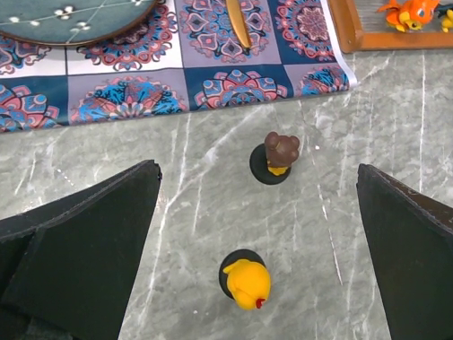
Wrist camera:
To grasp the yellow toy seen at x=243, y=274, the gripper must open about 4 cm.
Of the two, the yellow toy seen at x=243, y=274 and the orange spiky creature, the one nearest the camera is the yellow toy.
